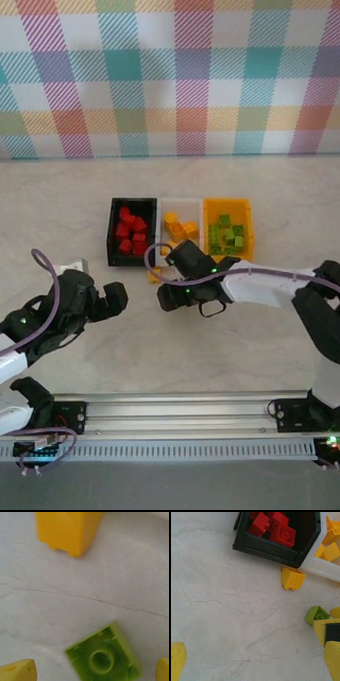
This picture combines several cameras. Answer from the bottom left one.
With respect to the fingers, the yellow lego at pixel x=68, y=520 is located on the left.
For the arm to point straight at the yellow lego at pixel x=68, y=520, its up/down shift in the gripper's own frame is 7 cm up.
